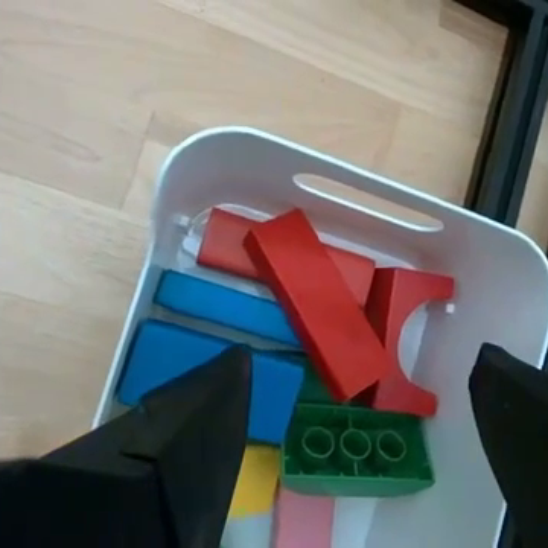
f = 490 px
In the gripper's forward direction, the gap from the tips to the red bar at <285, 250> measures 9.2 centimeters.
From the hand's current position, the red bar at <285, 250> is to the left.
